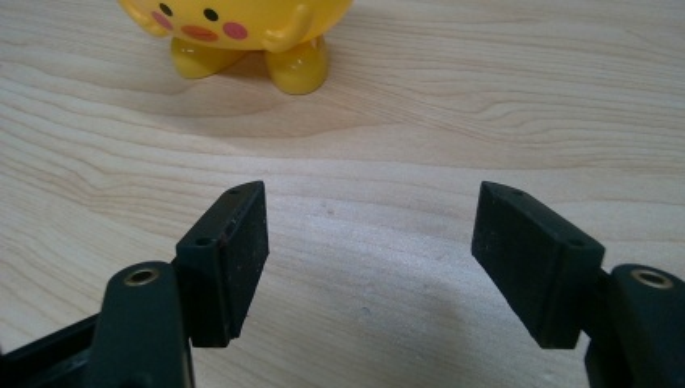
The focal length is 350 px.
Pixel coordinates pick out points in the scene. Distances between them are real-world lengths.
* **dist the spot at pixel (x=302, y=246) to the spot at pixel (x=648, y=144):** 15.1 centimeters
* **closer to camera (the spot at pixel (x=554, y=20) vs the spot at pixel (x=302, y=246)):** the spot at pixel (x=302, y=246)
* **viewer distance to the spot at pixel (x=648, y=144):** 14.7 centimeters
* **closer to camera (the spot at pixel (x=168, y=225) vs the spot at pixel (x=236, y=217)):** the spot at pixel (x=236, y=217)
